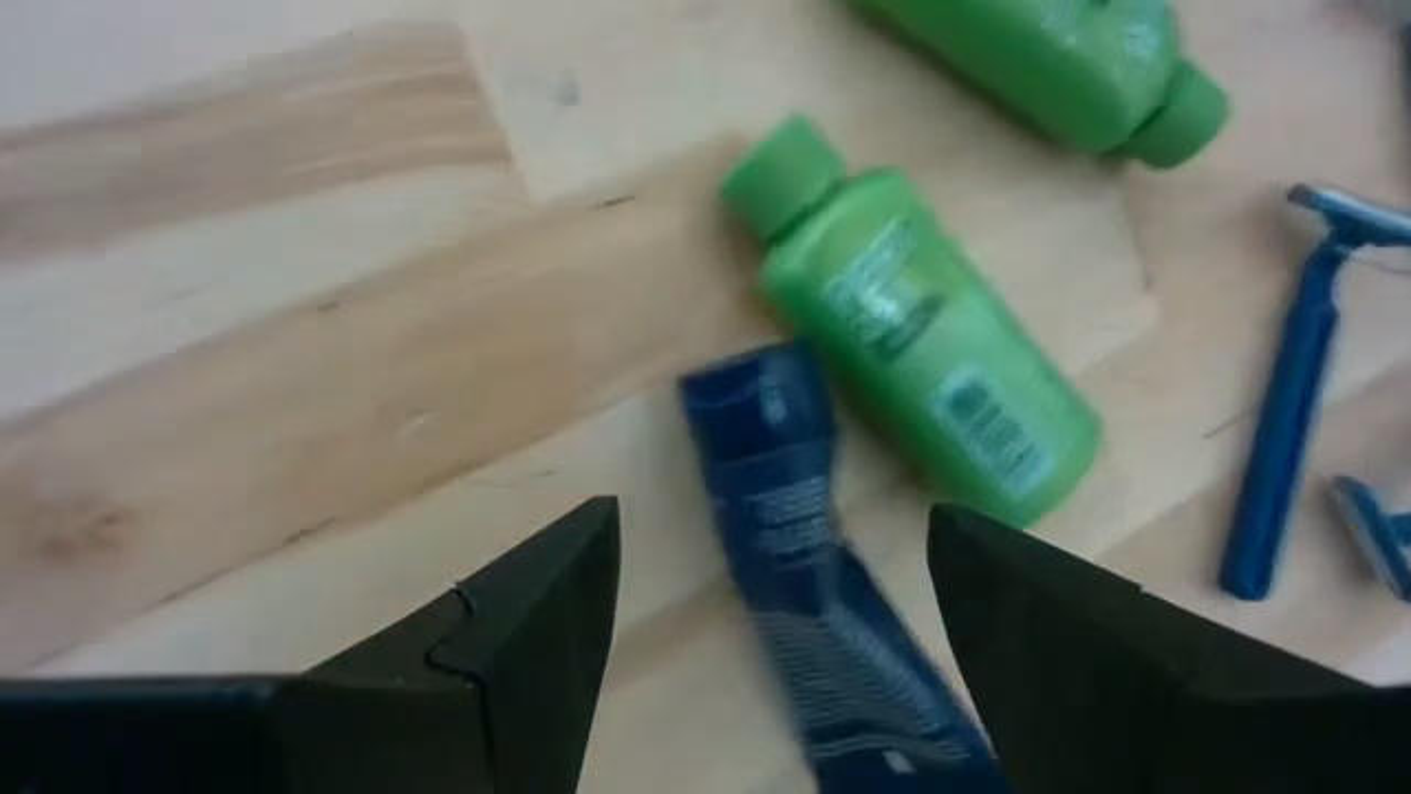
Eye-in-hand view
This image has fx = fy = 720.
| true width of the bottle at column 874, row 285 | 0.033 m |
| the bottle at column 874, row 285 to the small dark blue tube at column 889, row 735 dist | 0.088 m |
